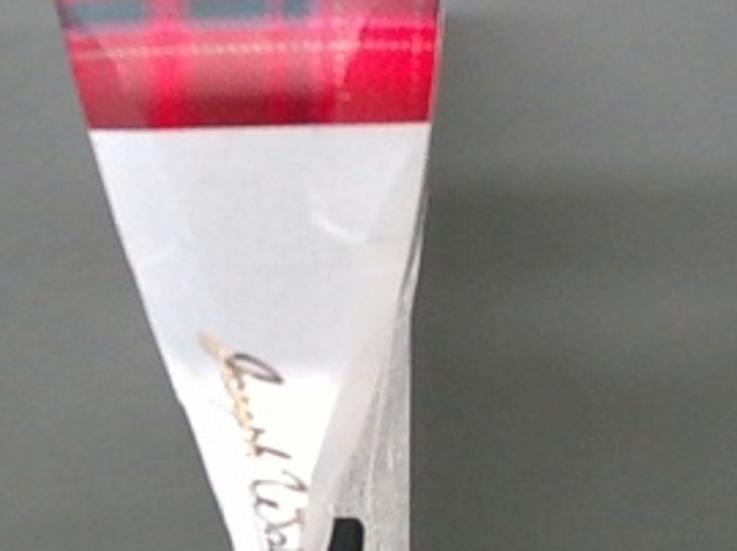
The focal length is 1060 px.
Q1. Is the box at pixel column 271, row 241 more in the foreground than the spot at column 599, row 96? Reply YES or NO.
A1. YES

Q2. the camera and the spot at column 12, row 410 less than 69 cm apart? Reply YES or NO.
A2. YES

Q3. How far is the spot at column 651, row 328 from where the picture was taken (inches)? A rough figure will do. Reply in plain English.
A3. The camera is separated from the spot at column 651, row 328 by 13 in.

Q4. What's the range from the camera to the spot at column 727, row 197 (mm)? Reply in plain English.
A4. The z-distance from the camera to the spot at column 727, row 197 is 328 mm.

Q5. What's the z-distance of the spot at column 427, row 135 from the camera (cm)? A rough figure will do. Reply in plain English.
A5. Measured from the camera, the spot at column 427, row 135 is 13 cm away.

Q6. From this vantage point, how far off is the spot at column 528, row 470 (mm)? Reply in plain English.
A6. The spot at column 528, row 470 has a depth from the camera of 352 mm.

